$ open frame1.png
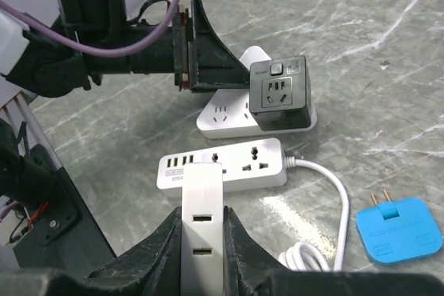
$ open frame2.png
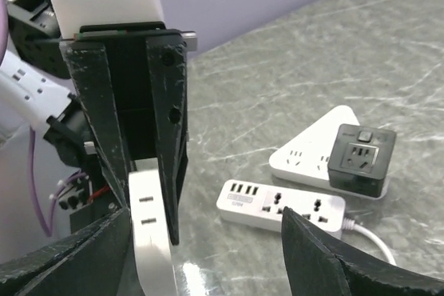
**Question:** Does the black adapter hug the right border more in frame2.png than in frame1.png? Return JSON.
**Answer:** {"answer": "yes"}

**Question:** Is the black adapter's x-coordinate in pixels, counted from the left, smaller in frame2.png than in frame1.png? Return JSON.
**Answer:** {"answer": "no"}

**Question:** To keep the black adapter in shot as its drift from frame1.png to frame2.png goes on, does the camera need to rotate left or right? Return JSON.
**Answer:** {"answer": "right"}

